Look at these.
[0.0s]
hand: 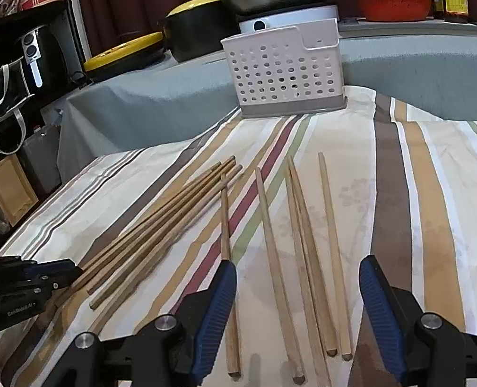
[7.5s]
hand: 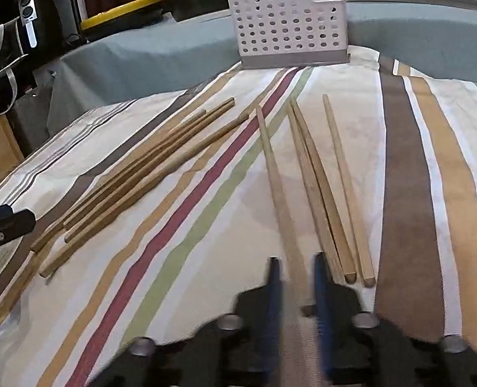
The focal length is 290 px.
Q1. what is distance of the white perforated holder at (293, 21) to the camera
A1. 37.9 centimetres

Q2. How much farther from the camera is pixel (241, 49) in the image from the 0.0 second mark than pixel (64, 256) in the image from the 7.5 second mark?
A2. 24.4 centimetres

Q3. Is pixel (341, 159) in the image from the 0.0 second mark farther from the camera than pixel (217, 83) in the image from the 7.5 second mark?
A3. no

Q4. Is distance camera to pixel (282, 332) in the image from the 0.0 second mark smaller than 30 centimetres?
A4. yes

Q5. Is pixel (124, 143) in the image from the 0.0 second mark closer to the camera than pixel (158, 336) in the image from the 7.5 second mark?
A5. no

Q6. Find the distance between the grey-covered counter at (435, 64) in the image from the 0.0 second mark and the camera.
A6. 39.6 centimetres

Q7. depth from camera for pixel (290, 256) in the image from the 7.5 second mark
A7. 14.1 centimetres

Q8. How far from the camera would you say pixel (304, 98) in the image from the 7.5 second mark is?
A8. 30.9 centimetres

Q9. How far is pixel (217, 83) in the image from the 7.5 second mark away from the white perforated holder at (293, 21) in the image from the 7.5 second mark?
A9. 15.1 centimetres

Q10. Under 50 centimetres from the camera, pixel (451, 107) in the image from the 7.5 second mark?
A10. yes

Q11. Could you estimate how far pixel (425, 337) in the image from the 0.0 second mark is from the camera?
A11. 5.8 centimetres

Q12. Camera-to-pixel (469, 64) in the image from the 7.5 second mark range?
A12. 37.0 centimetres

